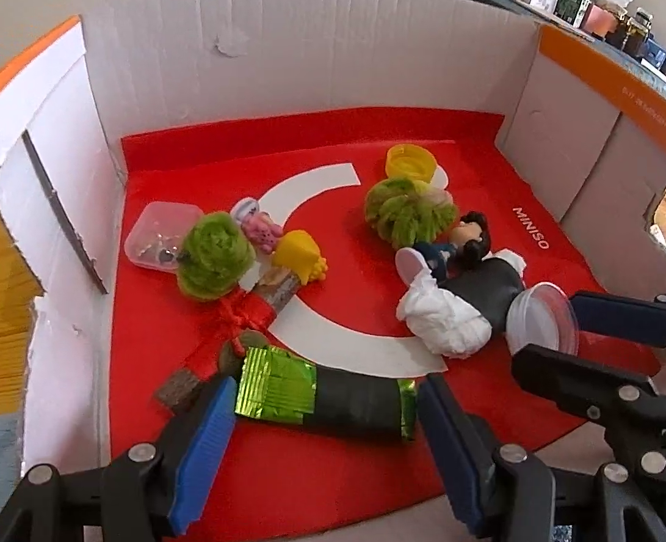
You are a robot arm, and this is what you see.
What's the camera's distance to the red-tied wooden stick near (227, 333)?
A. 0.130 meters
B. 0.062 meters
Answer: A
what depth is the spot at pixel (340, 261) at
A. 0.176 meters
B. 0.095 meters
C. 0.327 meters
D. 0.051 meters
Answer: A
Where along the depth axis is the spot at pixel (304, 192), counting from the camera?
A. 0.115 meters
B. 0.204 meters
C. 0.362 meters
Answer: B
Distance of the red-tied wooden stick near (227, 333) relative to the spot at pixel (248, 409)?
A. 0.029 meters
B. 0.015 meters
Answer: A
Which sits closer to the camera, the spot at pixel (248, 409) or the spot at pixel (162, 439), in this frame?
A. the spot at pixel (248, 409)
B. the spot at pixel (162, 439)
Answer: B
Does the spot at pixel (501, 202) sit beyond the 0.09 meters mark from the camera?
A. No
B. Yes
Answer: B
